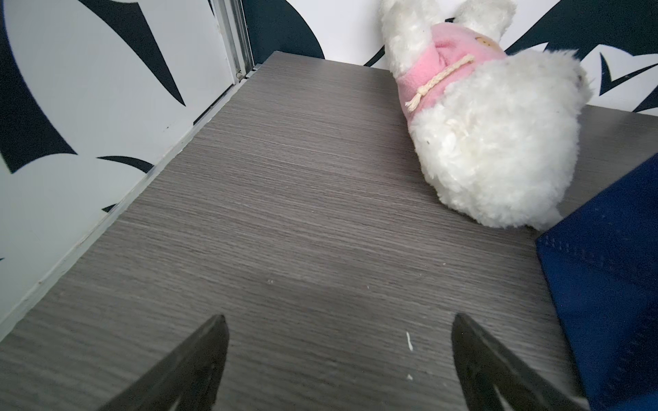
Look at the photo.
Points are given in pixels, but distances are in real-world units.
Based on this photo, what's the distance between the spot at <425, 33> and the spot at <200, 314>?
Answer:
About 28 centimetres apart.
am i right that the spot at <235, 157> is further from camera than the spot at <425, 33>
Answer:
Yes.
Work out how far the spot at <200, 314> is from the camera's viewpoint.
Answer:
I'd say 15 centimetres.
